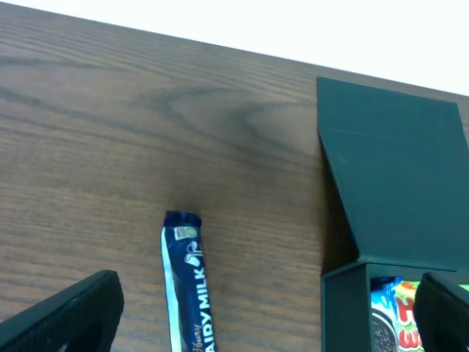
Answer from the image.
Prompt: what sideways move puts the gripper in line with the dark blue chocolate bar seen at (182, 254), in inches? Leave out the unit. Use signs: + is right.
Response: -3

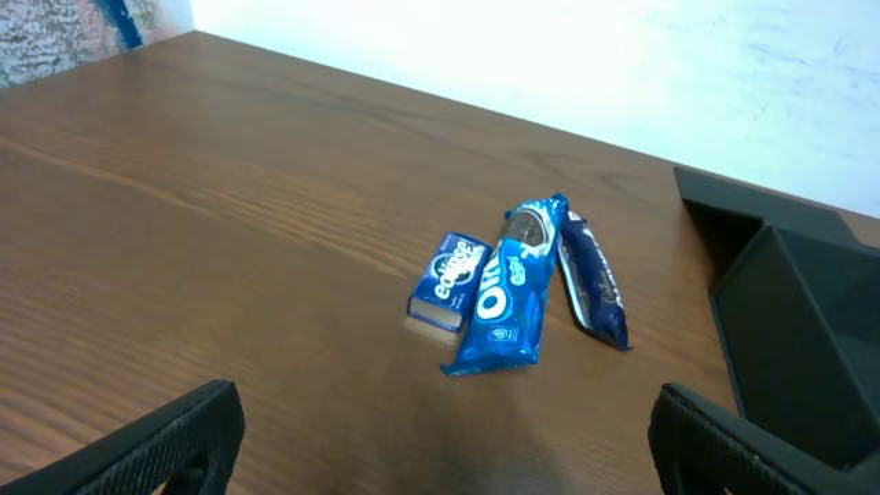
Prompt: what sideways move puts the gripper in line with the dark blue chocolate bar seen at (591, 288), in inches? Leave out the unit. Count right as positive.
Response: +4

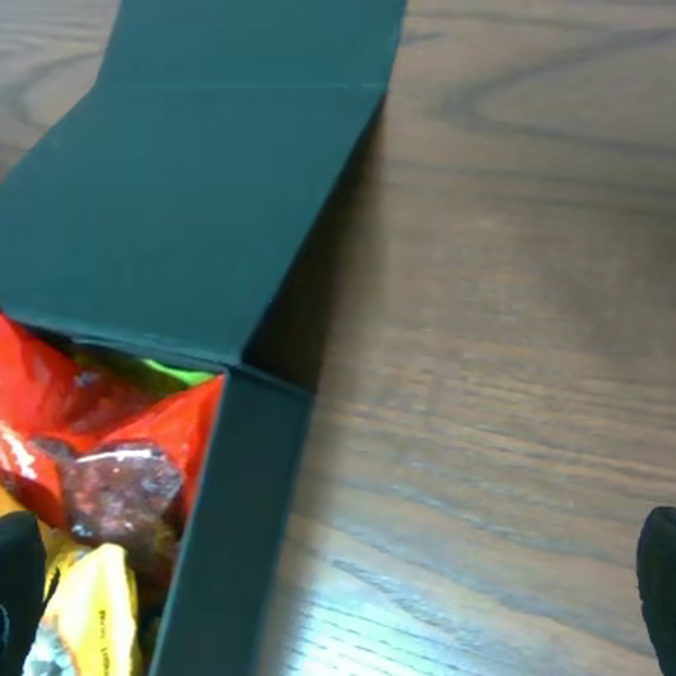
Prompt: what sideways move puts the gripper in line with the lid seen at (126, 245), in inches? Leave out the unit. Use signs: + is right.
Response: -4

